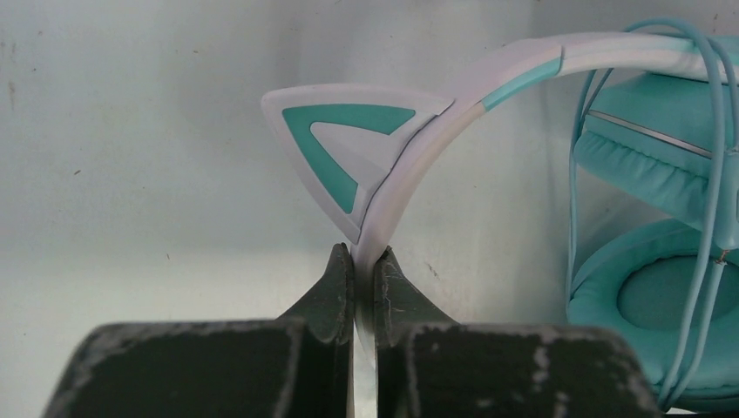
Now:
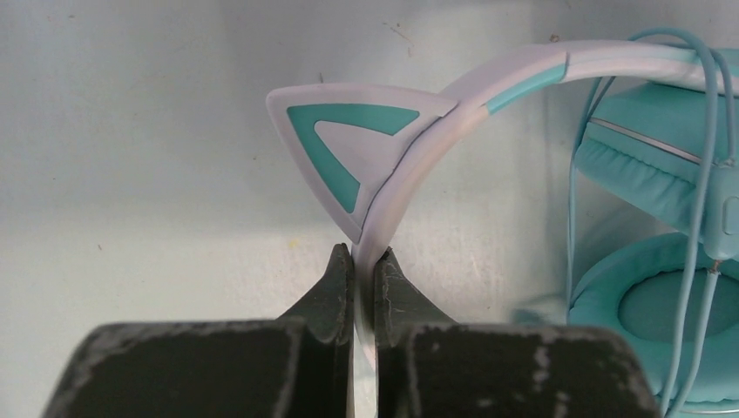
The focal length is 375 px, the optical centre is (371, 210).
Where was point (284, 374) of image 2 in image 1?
on the gripper
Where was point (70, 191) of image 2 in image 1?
[152, 201]
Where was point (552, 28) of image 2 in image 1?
hidden
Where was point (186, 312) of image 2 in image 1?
hidden
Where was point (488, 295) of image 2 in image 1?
hidden
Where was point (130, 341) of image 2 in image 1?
on the gripper
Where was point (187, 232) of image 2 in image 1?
[251, 254]
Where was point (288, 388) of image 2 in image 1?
on the gripper
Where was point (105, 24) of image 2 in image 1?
[219, 62]
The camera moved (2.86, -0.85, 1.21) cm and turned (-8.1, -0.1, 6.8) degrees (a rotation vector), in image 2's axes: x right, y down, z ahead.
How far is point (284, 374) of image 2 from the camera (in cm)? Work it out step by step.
In image 1: it moves with the camera, so can't triangulate
Depth by eye: about 3.2 cm
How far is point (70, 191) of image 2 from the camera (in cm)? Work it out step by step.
In image 1: (152, 201)
Lens distortion: small
Corrected for the turn = (152, 201) rotated by (8.1, 0.1, -6.8) degrees = (148, 174)
Shift in x = 148 - 70 = 78 px
Pixels from centre = 148 - 371 = -223 px
Depth = (focal length * move right - pixels from centre * move ahead) / shift = (375 * 2.86 - (-223) * 1.21) / 78 = (1072.5 - (-269.83)) / 78 = 1342.33 / 78 = 17.2 cm
